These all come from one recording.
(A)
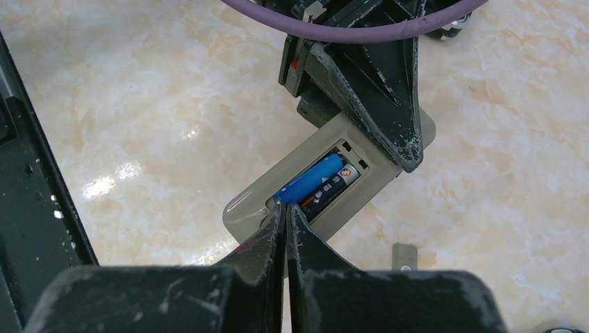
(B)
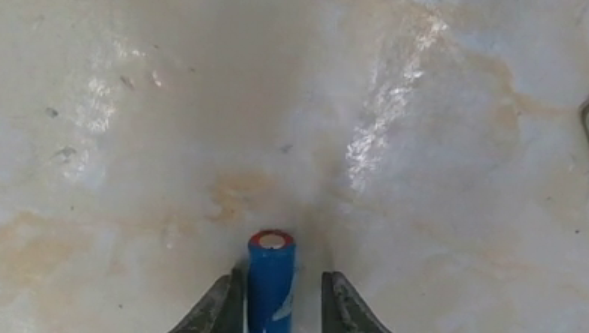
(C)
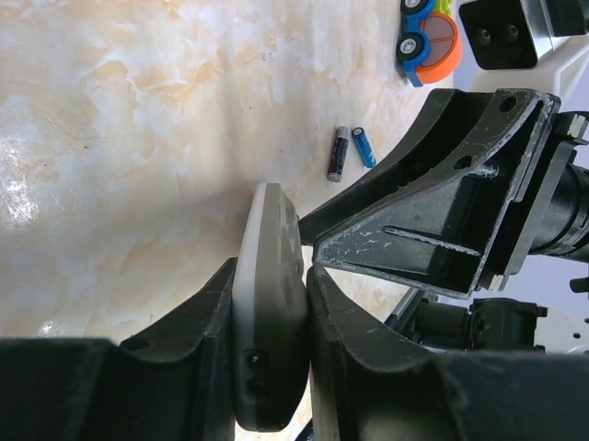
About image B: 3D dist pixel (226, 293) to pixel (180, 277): 0.028 m
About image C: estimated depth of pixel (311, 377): 0.108 m
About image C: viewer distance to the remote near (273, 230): 0.138 m
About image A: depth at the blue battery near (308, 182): 0.156 m
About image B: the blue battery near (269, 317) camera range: 0.146 m
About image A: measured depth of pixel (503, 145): 0.330 m
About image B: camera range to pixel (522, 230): 0.150 m
